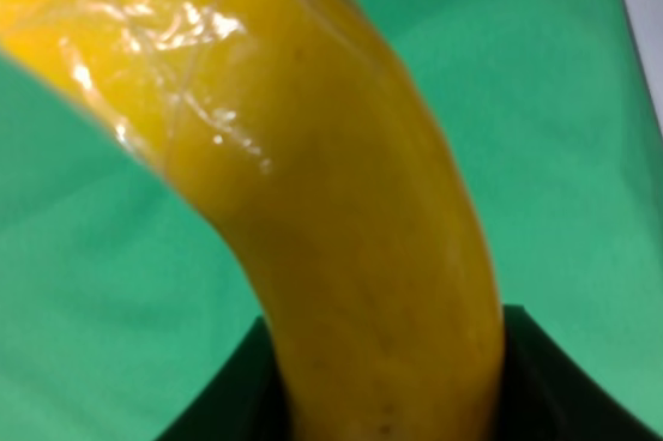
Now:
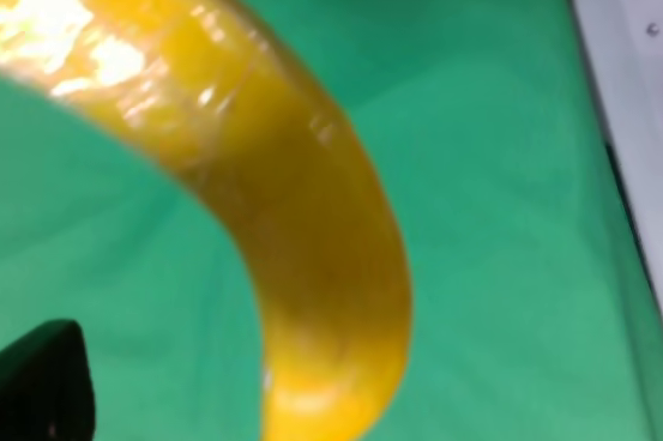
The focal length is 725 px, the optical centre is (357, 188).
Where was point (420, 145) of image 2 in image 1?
[445, 87]
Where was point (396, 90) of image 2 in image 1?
[417, 26]
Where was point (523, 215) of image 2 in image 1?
[559, 160]
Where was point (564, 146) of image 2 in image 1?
[603, 83]
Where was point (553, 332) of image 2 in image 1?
[592, 284]
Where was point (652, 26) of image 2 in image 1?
out of view
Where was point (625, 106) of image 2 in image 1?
[657, 37]
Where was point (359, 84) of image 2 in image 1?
[376, 21]
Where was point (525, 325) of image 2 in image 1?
[562, 278]
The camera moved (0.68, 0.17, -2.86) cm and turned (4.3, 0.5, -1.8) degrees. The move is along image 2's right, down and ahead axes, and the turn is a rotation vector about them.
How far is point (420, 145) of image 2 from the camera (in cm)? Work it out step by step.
Match in image 1: (445, 87)
Lens distortion: small
With the camera's turn undone = (445, 87) rotated by (-4.3, -0.5, 1.8) degrees = (440, 145)
Shift in x = 440 - 420 = 20 px
Pixels from centre = 440 - 357 = 83 px
Depth = (focal length * move right - pixels from centre * move ahead) / shift = (725 * 0.68 - 83 * (-2.86)) / 20 = (493 - (-237.38)) / 20 = 730.38 / 20 = 36.5 cm
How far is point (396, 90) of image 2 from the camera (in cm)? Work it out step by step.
Match in image 1: (417, 26)
Lens distortion: small
With the camera's turn undone = (417, 26) rotated by (-4.3, -0.5, 1.8) degrees = (414, 84)
Shift in x = 414 - 396 = 18 px
Pixels from centre = 414 - 357 = 57 px
Depth = (focal length * move right - pixels from centre * move ahead) / shift = (725 * 0.68 - 57 * (-2.86)) / 18 = (493 - (-163.02)) / 18 = 656.02 / 18 = 36.4 cm
